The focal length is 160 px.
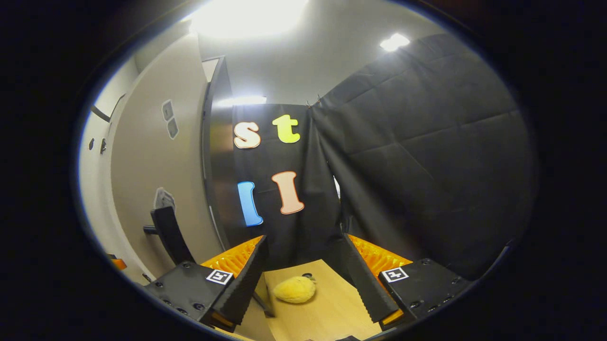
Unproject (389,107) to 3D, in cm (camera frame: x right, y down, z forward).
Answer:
(38.5, -34.2, 55.5)

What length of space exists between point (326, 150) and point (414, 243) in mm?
870

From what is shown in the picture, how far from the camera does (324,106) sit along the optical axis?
3.553 ft

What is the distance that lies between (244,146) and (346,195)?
76.9 cm

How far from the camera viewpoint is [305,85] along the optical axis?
5.093ft

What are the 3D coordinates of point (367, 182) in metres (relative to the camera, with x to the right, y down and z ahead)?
(0.329, 0.049, 0.752)

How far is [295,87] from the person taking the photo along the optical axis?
1.538m

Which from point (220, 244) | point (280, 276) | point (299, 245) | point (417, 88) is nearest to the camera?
point (220, 244)

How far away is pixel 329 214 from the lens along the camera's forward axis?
0.987 meters

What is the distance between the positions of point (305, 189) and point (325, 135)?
47.5cm

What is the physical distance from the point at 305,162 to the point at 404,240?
86.9 cm

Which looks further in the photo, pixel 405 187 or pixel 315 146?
pixel 315 146

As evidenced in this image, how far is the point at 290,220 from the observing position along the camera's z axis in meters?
0.957

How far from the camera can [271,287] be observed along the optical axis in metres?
0.562

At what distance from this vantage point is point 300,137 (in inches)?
46.39

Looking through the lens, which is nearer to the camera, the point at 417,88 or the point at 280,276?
the point at 417,88

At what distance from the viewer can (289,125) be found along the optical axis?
116.9 cm
